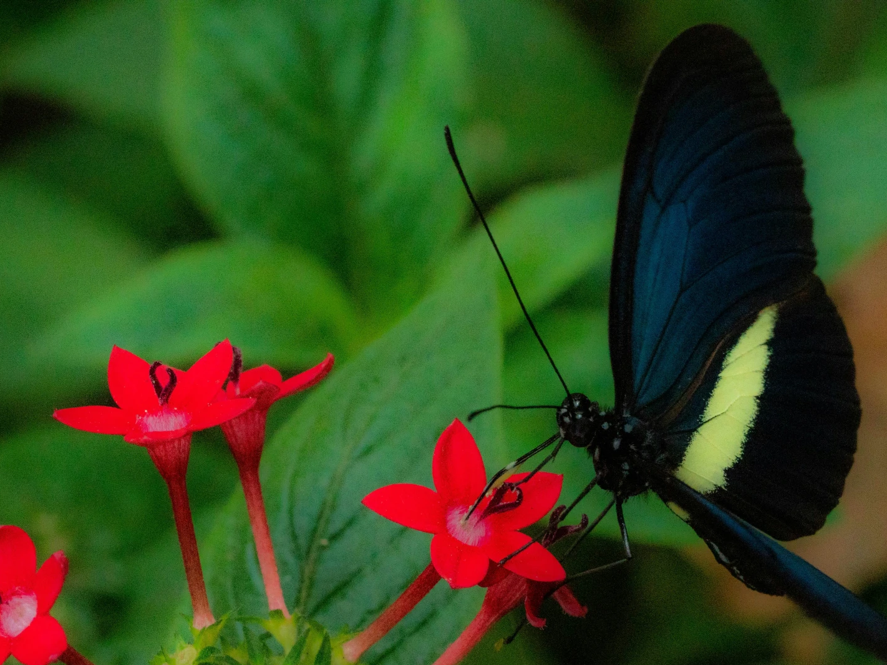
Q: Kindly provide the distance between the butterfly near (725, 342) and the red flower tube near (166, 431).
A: The direct distance between the butterfly near (725, 342) and the red flower tube near (166, 431) works out to 6.3 cm.
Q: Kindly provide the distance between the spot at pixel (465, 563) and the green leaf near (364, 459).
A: The direct distance between the spot at pixel (465, 563) and the green leaf near (364, 459) works out to 2.8 cm.
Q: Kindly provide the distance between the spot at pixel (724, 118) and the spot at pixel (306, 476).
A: The direct distance between the spot at pixel (724, 118) and the spot at pixel (306, 476) works out to 5.8 cm.
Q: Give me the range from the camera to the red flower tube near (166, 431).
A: Seen from the camera, the red flower tube near (166, 431) lies at a depth of 14.8 cm.
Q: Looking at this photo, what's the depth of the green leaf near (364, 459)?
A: The green leaf near (364, 459) sits 16.5 cm from the camera.
